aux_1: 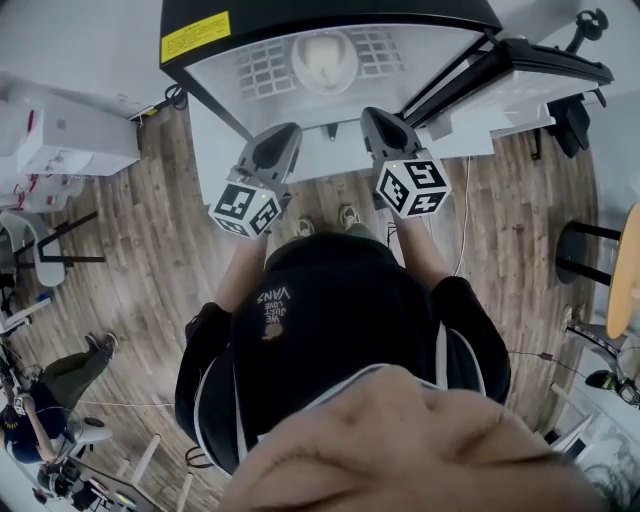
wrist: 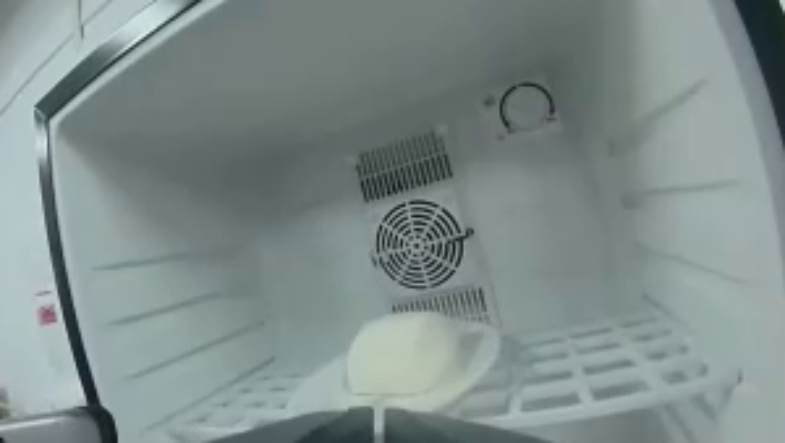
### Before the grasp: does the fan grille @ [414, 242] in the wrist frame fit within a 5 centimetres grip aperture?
no

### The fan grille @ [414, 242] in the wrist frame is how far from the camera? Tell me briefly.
Looks like 34.6 centimetres.

